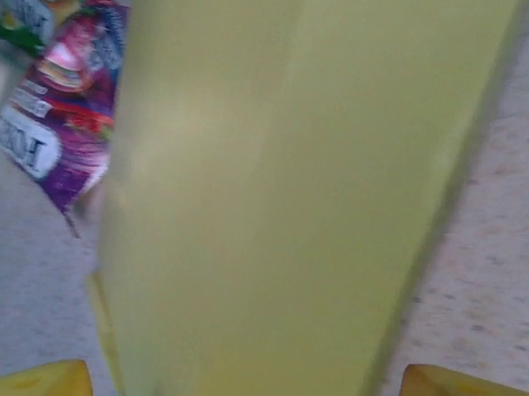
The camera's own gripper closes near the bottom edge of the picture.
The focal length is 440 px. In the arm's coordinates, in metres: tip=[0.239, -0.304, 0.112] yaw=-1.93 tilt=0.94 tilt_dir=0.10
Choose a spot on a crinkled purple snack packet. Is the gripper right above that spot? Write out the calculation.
Crinkled purple snack packet: pixel (55, 124)
Where the gripper would land: (379, 385)
Gap right in the image ~ -0.176 m
Gap up in the image ~ 0.153 m
Image right, in the arm's axes = (cos(yaw), sin(yaw)) = (cos(-1.93), sin(-1.93)) = (-0.352, -0.936)
Image up, in the arm's axes = (-sin(yaw), cos(yaw)) = (0.936, -0.352)
Move = gap right * image right + gap up * image up = -0.176 * (-0.352, -0.936) + 0.153 * (0.936, -0.352) = (0.205, 0.111) m
Goal = tip + move = (0.239, -0.304) + (0.205, 0.111) = (0.444, -0.193) m
Length of the move = sqrt(0.205**2 + 0.111**2) = 0.233 m
Lined up (within 0.02 m)? 0.233 >= 0.02, so no
